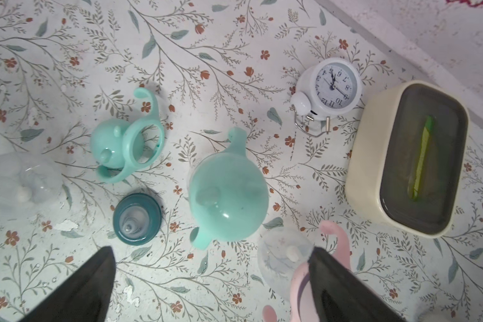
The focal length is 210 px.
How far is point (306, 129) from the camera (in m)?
0.359
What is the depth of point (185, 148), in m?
0.337
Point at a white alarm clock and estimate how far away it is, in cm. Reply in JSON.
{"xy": [328, 86], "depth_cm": 33.1}
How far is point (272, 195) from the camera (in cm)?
34.1
